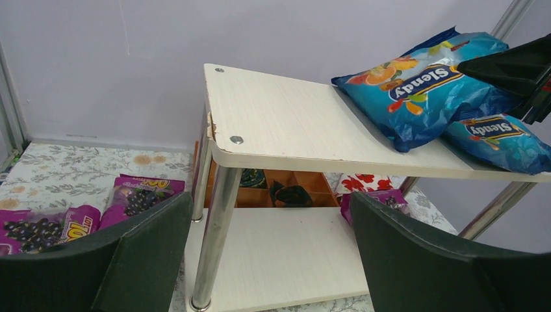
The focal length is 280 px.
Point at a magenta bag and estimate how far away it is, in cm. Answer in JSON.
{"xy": [33, 231], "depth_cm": 41.2}
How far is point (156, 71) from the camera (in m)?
0.64
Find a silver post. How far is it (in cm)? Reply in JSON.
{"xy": [228, 175], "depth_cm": 25.2}
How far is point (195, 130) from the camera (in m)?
0.76
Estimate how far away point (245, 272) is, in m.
0.46
